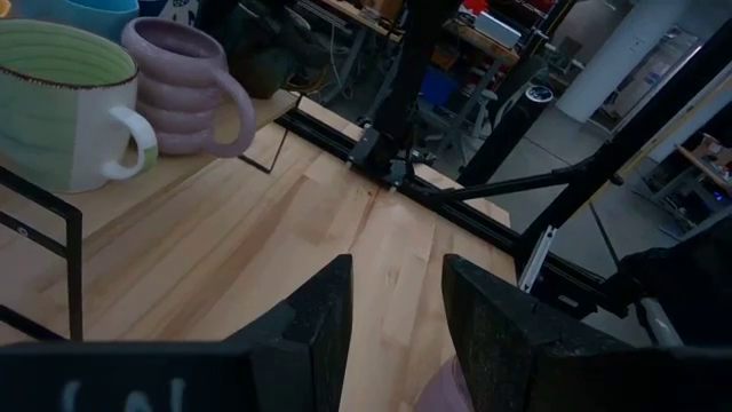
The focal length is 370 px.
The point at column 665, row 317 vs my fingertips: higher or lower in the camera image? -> lower
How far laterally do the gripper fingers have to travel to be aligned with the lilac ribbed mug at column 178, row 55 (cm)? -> 17.0 centimetres to the left
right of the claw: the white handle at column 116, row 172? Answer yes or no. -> no
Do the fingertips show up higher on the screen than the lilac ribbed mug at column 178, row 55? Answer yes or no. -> no
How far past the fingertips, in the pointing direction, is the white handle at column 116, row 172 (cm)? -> 17.4 centimetres
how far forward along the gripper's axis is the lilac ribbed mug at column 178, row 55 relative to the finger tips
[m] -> 0.238 metres
